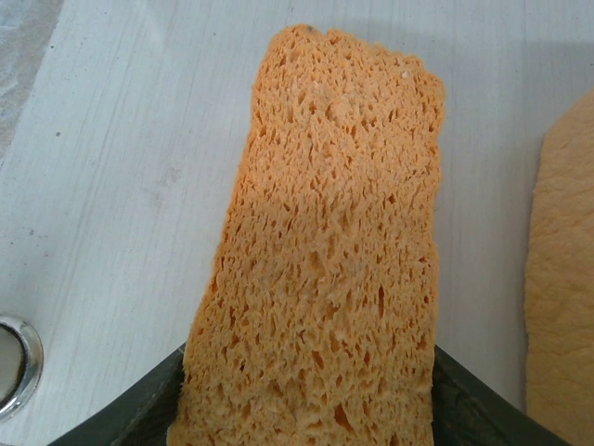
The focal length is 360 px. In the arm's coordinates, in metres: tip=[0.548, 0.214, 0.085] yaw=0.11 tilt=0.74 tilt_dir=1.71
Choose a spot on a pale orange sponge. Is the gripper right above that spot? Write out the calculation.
Pale orange sponge: pixel (325, 242)
Spot straight below the gripper: (308, 356)
Gap right in the image ≈ 0.005 m
Gap up in the image ≈ 0.025 m
Image right, in the arm's axes = (cos(yaw), sin(yaw)) = (cos(0.11), sin(0.11)) = (0.994, 0.110)
Image up, in the arm's axes = (-sin(yaw), cos(yaw)) = (-0.110, 0.994)
Move = gap right × image right + gap up × image up = 0.005 × (0.994, 0.110) + 0.025 × (-0.110, 0.994) = (0.002, 0.025) m
Target = tip + move = (0.548, 0.214) + (0.002, 0.025) = (0.550, 0.239) m
Distance to move = √(0.002² + 0.025²) = 0.025 m
Lined up (within 0.02 m)? 0.025 ≥ 0.02, so no
